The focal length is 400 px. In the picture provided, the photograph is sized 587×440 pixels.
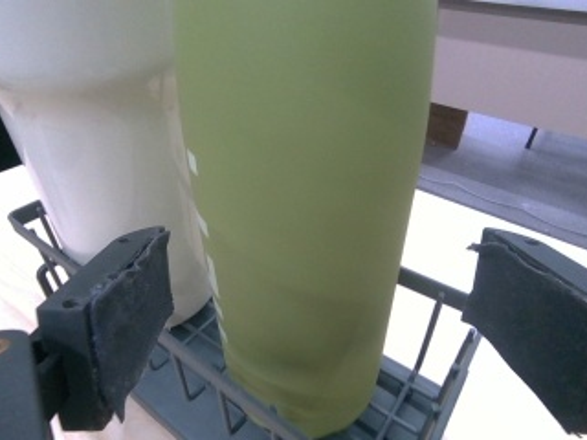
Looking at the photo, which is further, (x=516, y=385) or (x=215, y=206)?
(x=516, y=385)

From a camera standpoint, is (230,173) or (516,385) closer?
(230,173)

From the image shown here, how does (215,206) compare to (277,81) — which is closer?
(277,81)

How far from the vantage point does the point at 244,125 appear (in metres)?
0.09

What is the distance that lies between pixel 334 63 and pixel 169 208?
11.8cm

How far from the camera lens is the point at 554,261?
0.261 feet

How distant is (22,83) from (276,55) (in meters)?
0.09

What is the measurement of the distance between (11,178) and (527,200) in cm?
180.6

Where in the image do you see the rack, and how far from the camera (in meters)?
(433, 316), 0.180 meters

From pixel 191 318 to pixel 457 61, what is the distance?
4.970ft

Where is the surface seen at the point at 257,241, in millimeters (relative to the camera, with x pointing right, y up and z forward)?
(-9, -5, 101)

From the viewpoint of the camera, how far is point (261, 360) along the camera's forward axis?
0.14 metres

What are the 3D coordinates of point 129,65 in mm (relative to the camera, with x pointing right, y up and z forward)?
(-54, 51, 128)

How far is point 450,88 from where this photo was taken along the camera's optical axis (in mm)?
1510

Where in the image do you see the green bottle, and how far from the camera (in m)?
[307,182], 0.094 m

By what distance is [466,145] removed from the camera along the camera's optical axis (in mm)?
2088

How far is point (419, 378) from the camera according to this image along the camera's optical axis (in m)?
0.21

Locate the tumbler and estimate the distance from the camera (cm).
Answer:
(77, 120), 13.8 cm

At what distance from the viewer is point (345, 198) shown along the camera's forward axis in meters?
0.09

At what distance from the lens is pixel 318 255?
103mm
